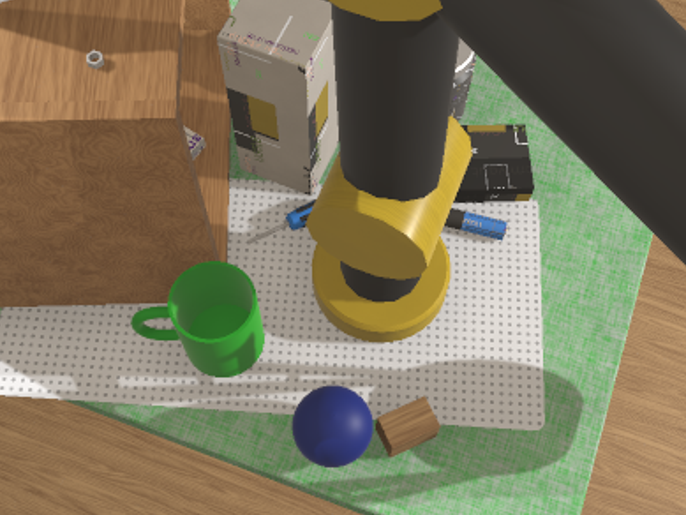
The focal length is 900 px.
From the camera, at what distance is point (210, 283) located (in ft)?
2.51

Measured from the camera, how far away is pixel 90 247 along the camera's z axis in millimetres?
709

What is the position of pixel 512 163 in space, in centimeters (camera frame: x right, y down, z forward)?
(16.1, -9.0, 85.1)

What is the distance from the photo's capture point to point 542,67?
15.42 inches

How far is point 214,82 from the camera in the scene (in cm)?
90.4

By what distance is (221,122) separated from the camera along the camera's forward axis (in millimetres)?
883

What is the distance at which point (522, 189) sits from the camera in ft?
2.77

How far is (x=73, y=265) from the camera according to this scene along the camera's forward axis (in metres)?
0.74

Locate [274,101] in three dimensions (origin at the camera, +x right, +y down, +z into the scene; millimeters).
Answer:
(-57, -129, 743)

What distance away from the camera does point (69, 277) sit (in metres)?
0.76

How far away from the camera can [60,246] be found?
2.311ft

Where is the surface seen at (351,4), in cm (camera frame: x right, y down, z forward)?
(0.4, -12.1, 42.9)
